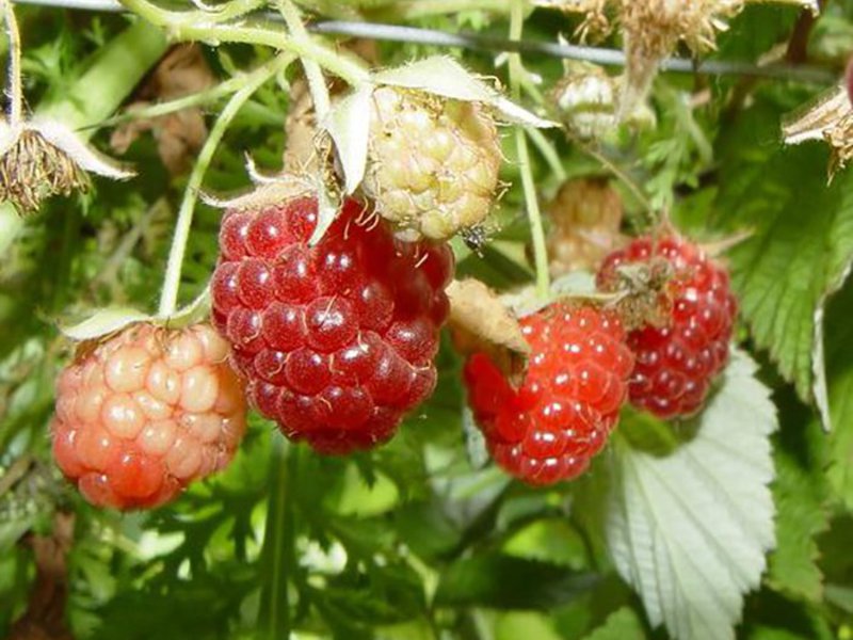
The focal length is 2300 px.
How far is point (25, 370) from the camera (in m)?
0.27
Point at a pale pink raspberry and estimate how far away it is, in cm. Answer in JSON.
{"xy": [147, 415], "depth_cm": 20.9}
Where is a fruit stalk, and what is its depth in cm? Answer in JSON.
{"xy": [199, 176], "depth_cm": 20.3}
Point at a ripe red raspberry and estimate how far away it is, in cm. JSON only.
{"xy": [330, 319], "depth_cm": 19.0}
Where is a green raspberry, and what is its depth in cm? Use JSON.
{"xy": [431, 162], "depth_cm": 17.6}
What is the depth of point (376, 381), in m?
0.19
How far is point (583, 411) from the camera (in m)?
0.23
